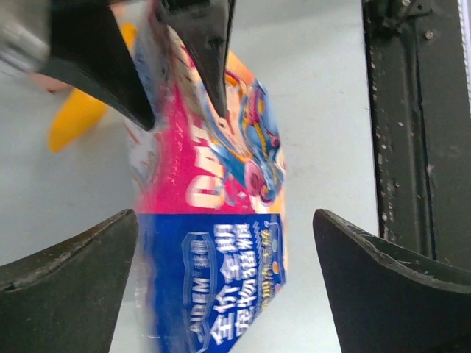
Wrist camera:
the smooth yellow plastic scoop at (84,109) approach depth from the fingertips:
28.8 centimetres.
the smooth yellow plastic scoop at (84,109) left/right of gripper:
Left.
